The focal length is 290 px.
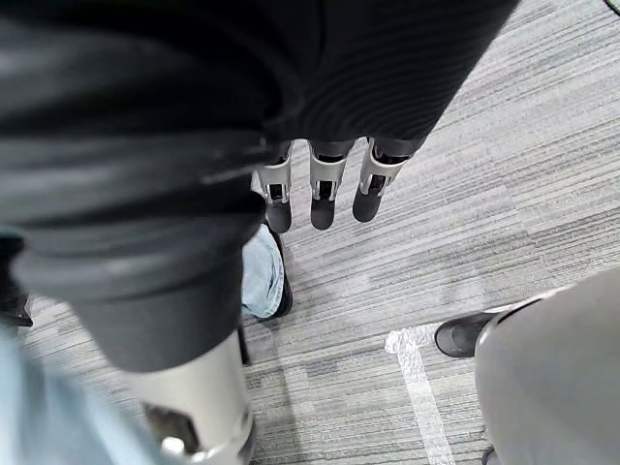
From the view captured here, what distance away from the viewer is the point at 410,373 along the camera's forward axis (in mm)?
533

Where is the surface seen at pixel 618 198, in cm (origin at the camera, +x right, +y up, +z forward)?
(50.1, 7.3, 45.3)

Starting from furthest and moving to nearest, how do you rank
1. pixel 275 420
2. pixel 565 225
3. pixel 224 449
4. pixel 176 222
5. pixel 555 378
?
1. pixel 275 420
2. pixel 565 225
3. pixel 555 378
4. pixel 224 449
5. pixel 176 222

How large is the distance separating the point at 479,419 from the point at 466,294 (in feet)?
0.677

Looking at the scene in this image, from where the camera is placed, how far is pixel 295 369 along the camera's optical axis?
0.618 meters

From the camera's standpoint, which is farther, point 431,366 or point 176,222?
point 431,366

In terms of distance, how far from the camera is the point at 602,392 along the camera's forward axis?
126mm

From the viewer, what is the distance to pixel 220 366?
67mm

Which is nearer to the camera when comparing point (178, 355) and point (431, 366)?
point (178, 355)

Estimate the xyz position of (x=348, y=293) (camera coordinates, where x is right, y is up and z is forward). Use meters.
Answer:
(0.097, -0.099, 0.595)

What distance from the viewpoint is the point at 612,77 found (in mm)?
475

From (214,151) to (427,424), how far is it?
617 millimetres

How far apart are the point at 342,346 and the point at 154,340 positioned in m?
0.570

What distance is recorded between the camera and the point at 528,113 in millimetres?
516

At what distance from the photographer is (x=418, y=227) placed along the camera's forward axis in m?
0.560

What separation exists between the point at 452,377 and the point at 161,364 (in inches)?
22.50

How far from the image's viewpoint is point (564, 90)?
500 mm

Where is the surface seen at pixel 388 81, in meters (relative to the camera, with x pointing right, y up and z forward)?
(0.018, 0.034, 0.061)

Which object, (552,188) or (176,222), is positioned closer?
(176,222)

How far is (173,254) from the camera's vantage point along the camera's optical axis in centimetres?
5.3

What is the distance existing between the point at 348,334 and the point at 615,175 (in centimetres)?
51.5

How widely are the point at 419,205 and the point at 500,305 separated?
218 millimetres

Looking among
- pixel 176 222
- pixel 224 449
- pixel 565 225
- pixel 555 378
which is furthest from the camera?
pixel 565 225
